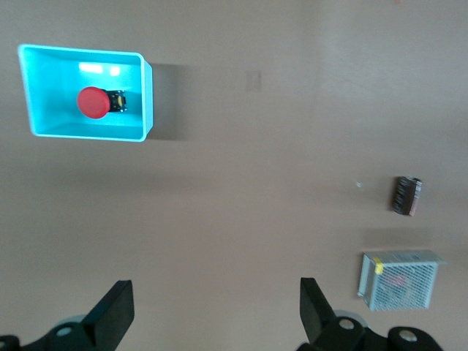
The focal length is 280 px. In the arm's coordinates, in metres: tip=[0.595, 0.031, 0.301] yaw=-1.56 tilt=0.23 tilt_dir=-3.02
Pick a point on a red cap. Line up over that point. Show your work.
Red cap: at (93, 102)
Going straight down, the gripper lands at: (224, 159)
Offset right in the image ≈ -0.160 m
Offset up in the image ≈ 0.097 m
Image right, in the arm's axes = (cos(yaw), sin(yaw)) = (cos(-1.56), sin(-1.56)) = (0.011, -1.000)
Image up, in the arm's axes = (-sin(yaw), cos(yaw)) = (1.000, 0.011)
Move = offset right × image right + offset up × image up = -0.160 × (0.011, -1.000) + 0.097 × (1.000, 0.011) = (0.095, 0.161) m
Goal = tip + move = (0.595, 0.031) + (0.095, 0.161) = (0.690, 0.192) m
Distance to move = √(0.095² + 0.161²) = 0.187 m
Lined up already (within 0.02 m)? 0.187 ≥ 0.02, so no
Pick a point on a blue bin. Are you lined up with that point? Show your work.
Blue bin: at (55, 72)
Going straight down, the gripper lands at: (224, 159)
Offset right in the image ≈ -0.232 m
Offset up in the image ≈ 0.136 m
Image right, in the arm's axes = (cos(yaw), sin(yaw)) = (cos(-1.56), sin(-1.56)) = (0.011, -1.000)
Image up, in the arm's axes = (-sin(yaw), cos(yaw)) = (1.000, 0.011)
Move = offset right × image right + offset up × image up = -0.232 × (0.011, -1.000) + 0.136 × (1.000, 0.011) = (0.133, 0.233) m
Goal = tip + move = (0.595, 0.031) + (0.133, 0.233) = (0.728, 0.264) m
Distance to move = √(0.133² + 0.233²) = 0.268 m
Lined up (within 0.02 m)? 0.268 ≥ 0.02, so no
